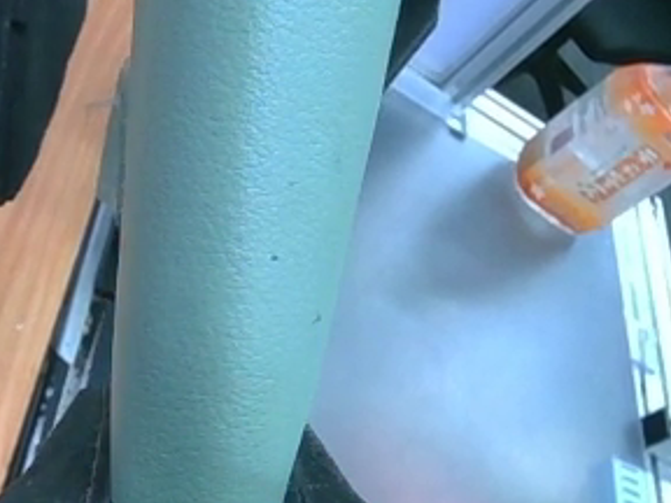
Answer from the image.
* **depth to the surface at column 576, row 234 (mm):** 975
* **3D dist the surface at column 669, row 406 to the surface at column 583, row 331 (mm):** 104
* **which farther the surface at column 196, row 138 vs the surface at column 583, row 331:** surface at column 583, row 331
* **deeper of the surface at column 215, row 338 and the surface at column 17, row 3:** surface at column 17, row 3
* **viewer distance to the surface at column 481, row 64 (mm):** 947
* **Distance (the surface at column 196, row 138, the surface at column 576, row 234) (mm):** 918
